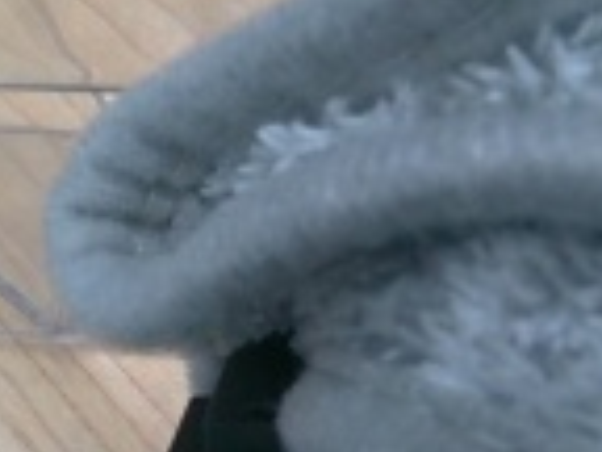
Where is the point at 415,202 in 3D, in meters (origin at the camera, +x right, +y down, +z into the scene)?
(0.009, -0.002, 0.070)

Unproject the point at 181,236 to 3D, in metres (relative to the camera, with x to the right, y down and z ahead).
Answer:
(-0.010, 0.001, 0.083)

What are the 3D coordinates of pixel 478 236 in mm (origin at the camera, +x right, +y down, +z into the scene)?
(14, 1, 69)

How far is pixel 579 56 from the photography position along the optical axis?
67mm

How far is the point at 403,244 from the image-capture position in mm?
72

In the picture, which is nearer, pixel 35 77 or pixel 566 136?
pixel 566 136

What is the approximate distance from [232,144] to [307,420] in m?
0.024

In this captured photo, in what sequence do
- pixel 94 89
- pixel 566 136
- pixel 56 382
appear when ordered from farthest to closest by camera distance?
pixel 94 89 → pixel 56 382 → pixel 566 136

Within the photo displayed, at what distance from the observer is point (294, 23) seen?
7.5cm

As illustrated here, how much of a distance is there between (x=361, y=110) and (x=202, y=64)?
0.047 ft

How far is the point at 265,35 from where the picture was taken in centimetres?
7.6

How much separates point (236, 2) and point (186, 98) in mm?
117

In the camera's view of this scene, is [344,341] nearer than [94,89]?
Yes

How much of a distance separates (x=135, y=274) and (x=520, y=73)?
3.8 centimetres

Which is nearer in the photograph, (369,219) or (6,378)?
(369,219)

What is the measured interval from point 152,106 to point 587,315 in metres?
0.041

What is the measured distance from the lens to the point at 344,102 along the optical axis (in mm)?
75

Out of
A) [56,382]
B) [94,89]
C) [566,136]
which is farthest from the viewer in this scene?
[94,89]

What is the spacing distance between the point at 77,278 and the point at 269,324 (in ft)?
0.060

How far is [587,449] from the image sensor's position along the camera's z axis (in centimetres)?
6.1

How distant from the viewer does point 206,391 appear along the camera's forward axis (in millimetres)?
89

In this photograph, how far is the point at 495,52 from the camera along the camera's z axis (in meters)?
0.071

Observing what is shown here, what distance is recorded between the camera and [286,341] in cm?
8.5
